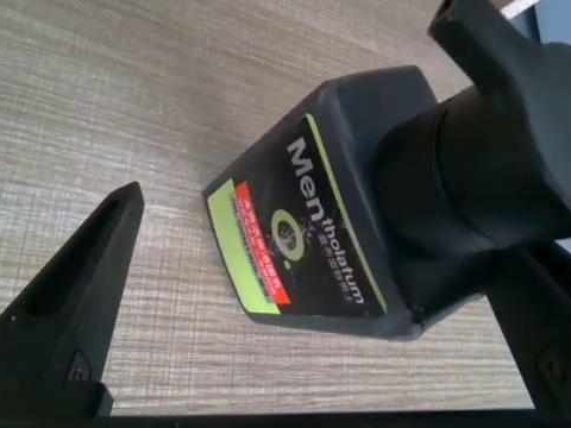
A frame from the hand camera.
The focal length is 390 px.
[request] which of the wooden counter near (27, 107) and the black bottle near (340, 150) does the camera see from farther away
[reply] The wooden counter
